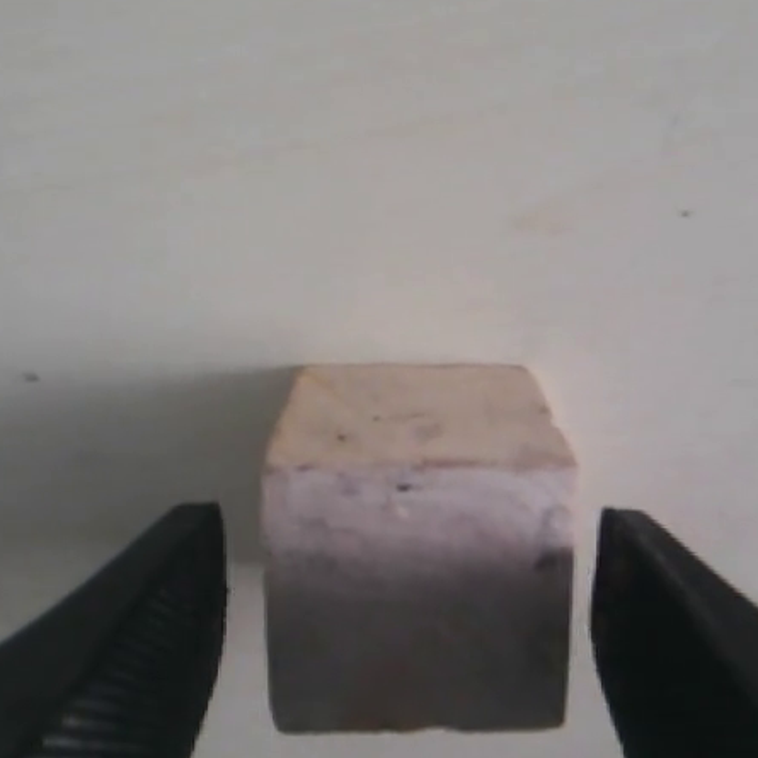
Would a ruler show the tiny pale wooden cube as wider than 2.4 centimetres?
Yes
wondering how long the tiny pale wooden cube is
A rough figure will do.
About 5 centimetres
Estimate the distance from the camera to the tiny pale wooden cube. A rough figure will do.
About 10 centimetres
